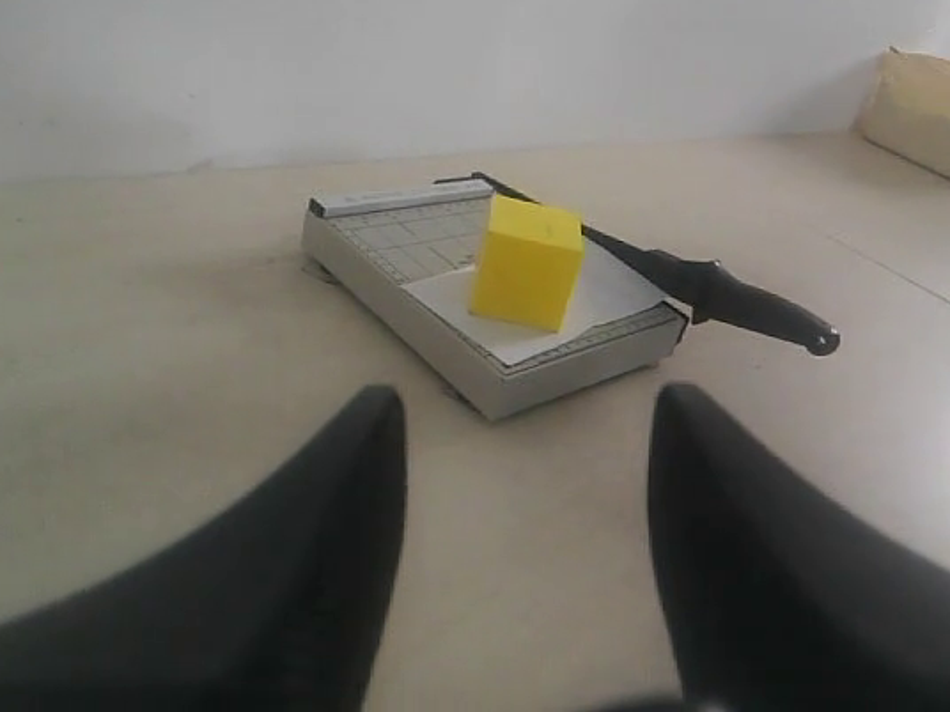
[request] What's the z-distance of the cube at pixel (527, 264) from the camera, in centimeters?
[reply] about 52.5cm
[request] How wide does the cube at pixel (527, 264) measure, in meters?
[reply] about 0.064m
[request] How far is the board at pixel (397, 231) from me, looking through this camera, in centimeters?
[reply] about 61.6cm
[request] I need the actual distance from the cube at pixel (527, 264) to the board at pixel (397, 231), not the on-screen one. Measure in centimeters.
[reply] about 13.3cm
